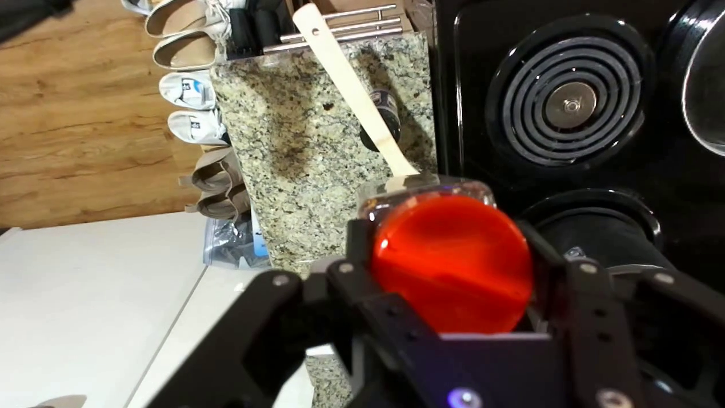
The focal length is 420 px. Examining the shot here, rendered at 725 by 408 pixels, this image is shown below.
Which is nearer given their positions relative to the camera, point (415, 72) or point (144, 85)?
point (415, 72)

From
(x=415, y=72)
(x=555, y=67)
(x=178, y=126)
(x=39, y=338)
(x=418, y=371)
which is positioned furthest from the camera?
(x=39, y=338)

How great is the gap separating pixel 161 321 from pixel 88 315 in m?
0.254

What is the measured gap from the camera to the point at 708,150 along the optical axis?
0.503m

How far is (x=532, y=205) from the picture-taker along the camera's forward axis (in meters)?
0.551

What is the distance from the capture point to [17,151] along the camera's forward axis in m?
1.539

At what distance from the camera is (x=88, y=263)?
1403mm

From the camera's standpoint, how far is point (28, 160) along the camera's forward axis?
5.113ft

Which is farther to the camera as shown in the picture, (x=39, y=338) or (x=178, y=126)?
(x=39, y=338)

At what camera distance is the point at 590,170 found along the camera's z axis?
1.712 ft

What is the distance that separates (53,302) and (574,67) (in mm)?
1463

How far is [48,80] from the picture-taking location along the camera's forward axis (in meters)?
1.406

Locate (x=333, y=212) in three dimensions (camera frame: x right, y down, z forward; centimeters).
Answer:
(-4.4, 1.3, 63.0)

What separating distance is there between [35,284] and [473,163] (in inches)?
58.28

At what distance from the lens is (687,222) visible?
1.814 ft

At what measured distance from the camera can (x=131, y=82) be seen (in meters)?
1.392

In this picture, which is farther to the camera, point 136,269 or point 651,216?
point 136,269

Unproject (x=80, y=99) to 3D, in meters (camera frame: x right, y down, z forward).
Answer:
(-0.958, -0.357, 1.432)

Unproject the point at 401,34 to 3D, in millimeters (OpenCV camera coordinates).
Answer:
(48, -206, 511)

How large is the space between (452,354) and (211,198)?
98.2cm

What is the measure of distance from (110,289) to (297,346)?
1.364 meters

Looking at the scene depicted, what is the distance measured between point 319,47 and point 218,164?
63.5 cm

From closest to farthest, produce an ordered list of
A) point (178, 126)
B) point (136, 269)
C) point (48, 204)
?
point (178, 126), point (136, 269), point (48, 204)
